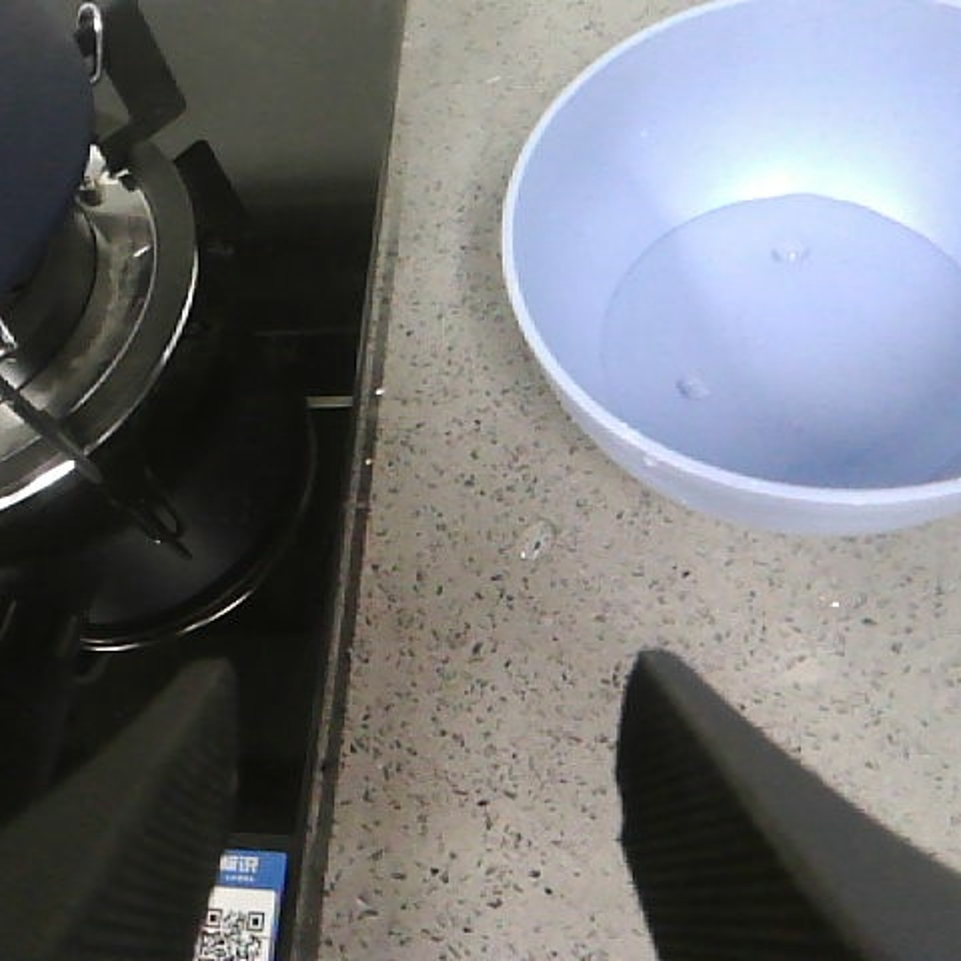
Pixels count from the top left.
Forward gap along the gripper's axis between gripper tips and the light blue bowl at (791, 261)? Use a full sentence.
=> The axial distance from the jaws to the light blue bowl at (791, 261) is 0.196 metres.
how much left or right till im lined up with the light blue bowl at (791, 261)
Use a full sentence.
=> The TCP must translate sideways to align with the light blue bowl at (791, 261), by 0.107 metres to the right.
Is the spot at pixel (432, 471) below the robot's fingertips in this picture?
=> No.
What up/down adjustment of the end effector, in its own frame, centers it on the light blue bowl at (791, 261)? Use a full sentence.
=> The up/down move of the end effector in its own frame that lines it up with the light blue bowl at (791, 261) is 0.023 metres up.
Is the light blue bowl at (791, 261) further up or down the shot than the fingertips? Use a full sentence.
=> In the shot, the light blue bowl at (791, 261) appears further up.
